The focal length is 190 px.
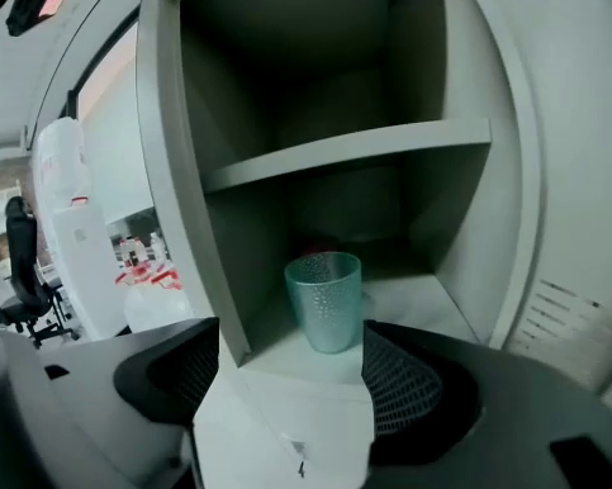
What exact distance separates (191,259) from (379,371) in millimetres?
161

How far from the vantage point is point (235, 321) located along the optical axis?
0.200m

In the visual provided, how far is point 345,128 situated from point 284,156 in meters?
0.367

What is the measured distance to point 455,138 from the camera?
125 millimetres

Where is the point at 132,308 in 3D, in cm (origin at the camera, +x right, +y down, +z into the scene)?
(-67.3, 27.0, 57.2)

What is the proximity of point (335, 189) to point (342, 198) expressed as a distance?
0.031 meters

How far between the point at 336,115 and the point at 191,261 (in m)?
0.468

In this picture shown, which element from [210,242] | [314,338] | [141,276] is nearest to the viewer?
[210,242]

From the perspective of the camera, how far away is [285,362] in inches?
7.91

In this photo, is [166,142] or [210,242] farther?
[210,242]

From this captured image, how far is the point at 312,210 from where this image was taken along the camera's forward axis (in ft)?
1.722

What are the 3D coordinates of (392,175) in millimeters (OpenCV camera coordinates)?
(220, -171, 449)

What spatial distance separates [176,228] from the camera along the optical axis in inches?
5.78

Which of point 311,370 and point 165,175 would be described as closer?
point 165,175

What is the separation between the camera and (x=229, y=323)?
0.191m

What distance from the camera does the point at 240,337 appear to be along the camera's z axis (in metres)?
0.206

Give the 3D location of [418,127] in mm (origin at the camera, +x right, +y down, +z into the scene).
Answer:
(93, -92, 128)

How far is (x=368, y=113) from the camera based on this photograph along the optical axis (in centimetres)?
40.4

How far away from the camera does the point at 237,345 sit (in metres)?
0.201

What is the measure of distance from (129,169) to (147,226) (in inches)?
17.96

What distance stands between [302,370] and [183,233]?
18.2cm

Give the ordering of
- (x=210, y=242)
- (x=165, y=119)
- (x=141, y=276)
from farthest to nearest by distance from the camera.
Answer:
(x=141, y=276), (x=210, y=242), (x=165, y=119)

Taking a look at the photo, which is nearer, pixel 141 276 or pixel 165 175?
pixel 165 175
